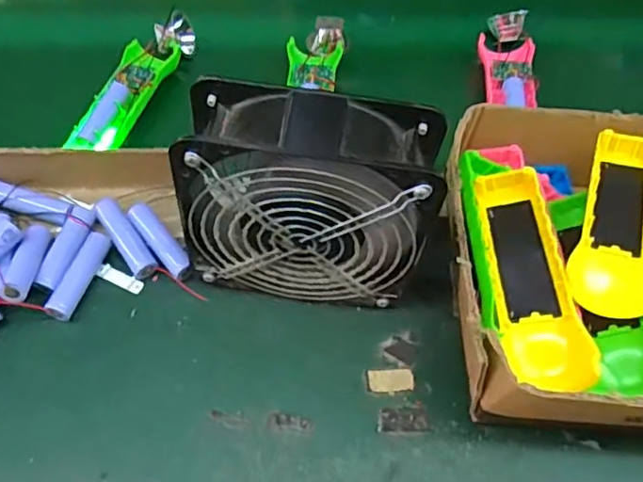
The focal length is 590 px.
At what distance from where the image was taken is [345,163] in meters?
0.31

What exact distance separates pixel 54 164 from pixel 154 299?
0.13 m

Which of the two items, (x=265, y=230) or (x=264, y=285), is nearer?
(x=265, y=230)

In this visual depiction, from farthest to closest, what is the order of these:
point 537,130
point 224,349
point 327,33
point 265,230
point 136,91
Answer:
point 327,33
point 136,91
point 537,130
point 224,349
point 265,230

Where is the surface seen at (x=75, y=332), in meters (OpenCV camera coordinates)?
(-0.169, 0.063, 0.399)

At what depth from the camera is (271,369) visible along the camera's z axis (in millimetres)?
395

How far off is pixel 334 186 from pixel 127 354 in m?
0.19

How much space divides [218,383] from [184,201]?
0.13 metres

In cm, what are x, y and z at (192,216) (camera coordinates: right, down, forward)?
(-7.6, -1.5, 34.5)

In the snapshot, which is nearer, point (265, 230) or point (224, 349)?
point (265, 230)

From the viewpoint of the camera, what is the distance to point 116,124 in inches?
19.22

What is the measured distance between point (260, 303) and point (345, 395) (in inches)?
3.48

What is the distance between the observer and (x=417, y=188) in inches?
12.14

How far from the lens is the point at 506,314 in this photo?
0.36 m

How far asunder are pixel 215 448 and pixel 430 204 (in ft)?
0.65

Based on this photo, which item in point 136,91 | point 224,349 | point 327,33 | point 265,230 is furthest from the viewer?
point 327,33

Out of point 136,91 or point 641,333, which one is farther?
point 136,91

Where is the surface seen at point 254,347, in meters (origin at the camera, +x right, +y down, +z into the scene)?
(-0.046, 0.073, 0.402)

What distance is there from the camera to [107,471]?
35.1 cm

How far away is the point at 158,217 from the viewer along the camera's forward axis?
432mm

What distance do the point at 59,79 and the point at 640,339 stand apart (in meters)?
0.62

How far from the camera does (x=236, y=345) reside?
40.2 centimetres

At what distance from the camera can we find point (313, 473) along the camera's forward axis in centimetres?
35.8
